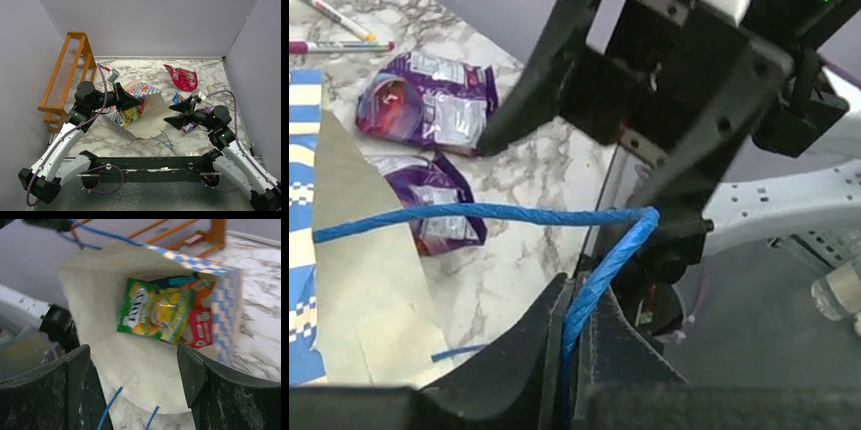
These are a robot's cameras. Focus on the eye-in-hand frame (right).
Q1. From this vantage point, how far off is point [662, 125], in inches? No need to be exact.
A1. I'd estimate 13 inches.

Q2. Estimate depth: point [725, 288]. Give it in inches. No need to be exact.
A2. 30 inches.

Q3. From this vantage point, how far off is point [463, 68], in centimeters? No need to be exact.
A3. Maybe 65 centimeters.

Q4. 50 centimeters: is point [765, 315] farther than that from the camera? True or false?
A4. True

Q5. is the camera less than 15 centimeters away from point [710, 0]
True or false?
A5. False

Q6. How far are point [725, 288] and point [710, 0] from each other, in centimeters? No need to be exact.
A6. It comes to 54 centimeters.

